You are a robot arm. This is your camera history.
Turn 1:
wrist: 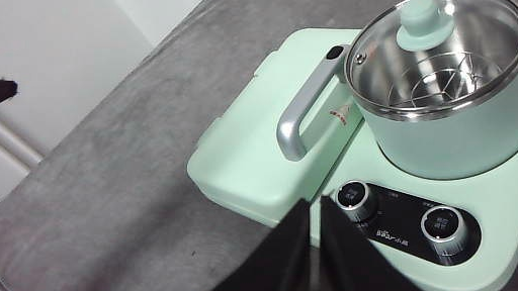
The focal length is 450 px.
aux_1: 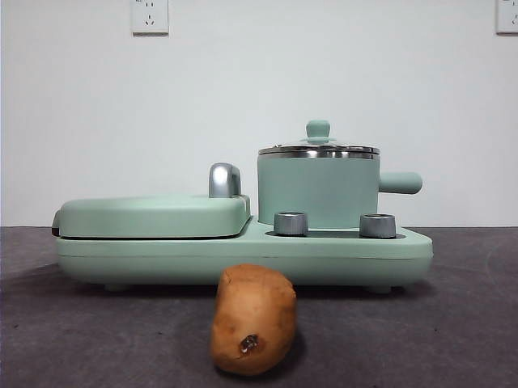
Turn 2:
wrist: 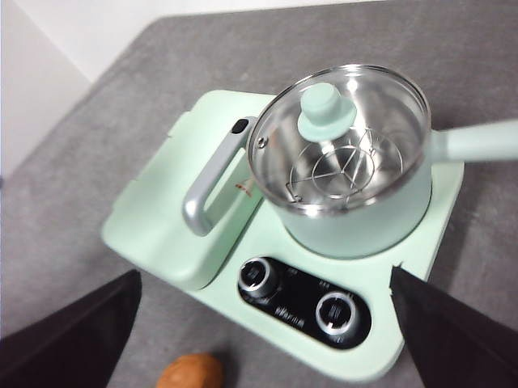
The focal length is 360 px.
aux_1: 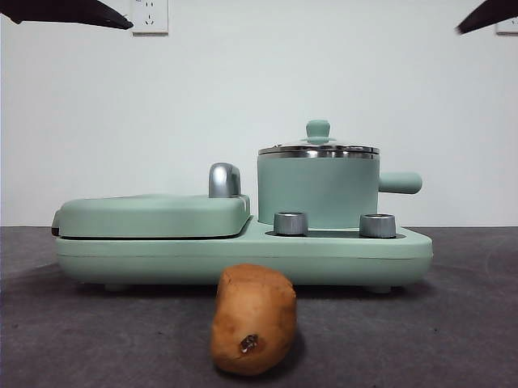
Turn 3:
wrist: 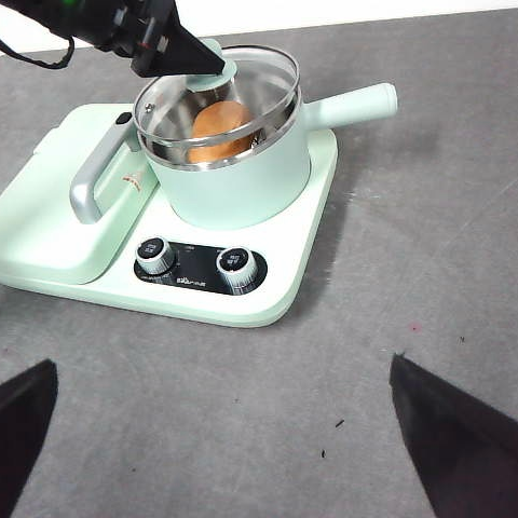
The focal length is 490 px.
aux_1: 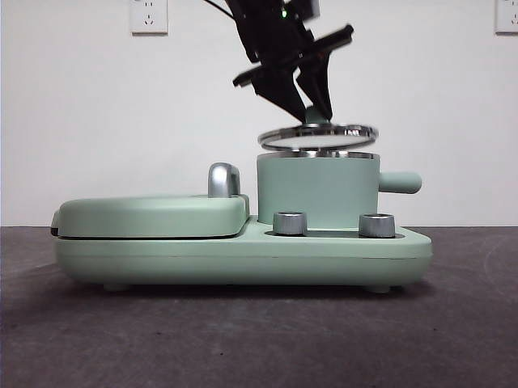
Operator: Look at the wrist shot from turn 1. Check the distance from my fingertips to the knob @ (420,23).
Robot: Straight-line range from the fingertips to the knob @ (420,23): 0.276 metres.
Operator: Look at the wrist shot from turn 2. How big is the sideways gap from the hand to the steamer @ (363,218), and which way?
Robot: The left/right gap between the gripper fingers and the steamer @ (363,218) measures 0.075 metres right.
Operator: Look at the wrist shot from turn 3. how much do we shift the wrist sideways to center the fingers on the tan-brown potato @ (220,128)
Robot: The arm's lateral step to align the jaws with the tan-brown potato @ (220,128) is 0.003 metres left.
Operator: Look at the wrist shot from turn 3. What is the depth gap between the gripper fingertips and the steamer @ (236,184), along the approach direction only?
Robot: Measured along the approach axis, the fingertips are short of the steamer @ (236,184) by 0.317 metres.
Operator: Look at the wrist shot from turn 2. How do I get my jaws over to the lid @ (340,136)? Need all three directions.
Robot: To touch the lid @ (340,136), the robot must shift its gripper 0.062 metres right, 0.005 metres up and 0.197 metres forward.
